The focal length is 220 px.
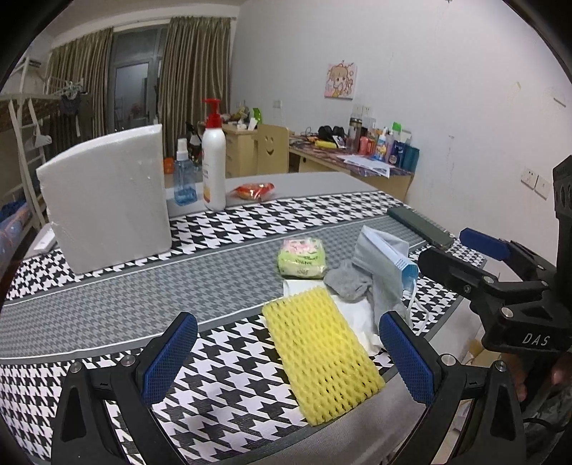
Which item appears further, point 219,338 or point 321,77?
point 321,77

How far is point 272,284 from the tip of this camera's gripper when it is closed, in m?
0.122

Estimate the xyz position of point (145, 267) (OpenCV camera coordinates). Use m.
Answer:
(-0.185, 0.024, 0.242)

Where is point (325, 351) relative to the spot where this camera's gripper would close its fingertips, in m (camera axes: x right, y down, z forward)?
(0.031, 0.049, 0.035)

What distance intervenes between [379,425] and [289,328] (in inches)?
4.63

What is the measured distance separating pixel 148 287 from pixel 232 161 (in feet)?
6.270

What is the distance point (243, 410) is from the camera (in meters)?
0.132

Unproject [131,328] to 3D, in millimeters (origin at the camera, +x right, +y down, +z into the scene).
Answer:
(-157, 79, 169)

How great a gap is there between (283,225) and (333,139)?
1.144 m

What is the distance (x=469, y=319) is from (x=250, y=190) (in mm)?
444

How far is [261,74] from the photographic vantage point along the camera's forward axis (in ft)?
6.804

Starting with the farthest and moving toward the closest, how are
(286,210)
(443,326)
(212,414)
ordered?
(286,210), (443,326), (212,414)

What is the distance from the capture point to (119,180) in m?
0.185

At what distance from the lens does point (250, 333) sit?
193 millimetres

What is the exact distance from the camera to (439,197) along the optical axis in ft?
3.202

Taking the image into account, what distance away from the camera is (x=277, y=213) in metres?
0.395

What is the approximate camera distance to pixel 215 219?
35.9 centimetres

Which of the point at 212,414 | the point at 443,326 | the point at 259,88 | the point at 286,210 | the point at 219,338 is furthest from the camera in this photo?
the point at 259,88

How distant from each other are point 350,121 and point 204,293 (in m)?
1.290

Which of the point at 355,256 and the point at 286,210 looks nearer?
the point at 355,256

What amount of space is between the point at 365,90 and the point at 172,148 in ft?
10.158

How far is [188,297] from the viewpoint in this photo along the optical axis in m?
0.217

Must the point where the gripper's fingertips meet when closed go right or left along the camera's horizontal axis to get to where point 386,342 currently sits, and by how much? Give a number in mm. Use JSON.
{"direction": "right", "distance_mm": 51}

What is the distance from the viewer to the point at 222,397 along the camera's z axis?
0.138 meters

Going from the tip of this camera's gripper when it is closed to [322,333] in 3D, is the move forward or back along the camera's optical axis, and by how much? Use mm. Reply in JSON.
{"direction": "forward", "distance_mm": 47}

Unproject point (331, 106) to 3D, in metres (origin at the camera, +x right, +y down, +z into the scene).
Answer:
(0.339, -1.109, 1.432)
